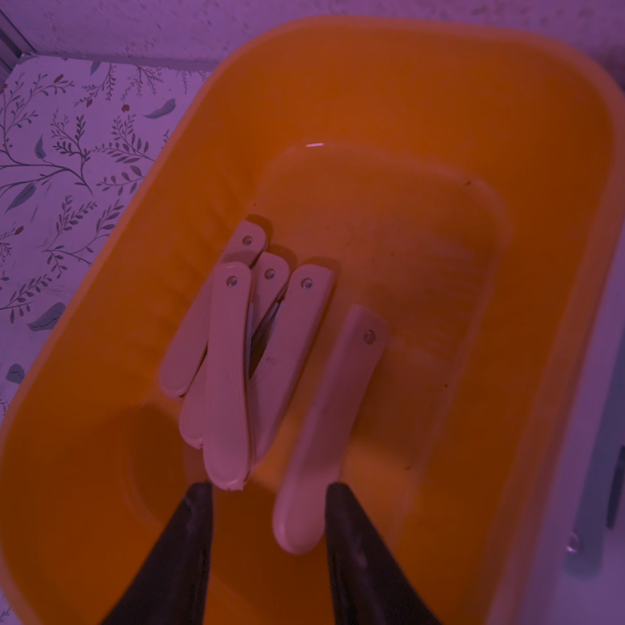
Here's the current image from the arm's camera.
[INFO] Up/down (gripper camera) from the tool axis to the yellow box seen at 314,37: Up
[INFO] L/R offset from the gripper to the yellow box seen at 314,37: 2.0 cm right
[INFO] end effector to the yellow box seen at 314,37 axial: 13.4 cm
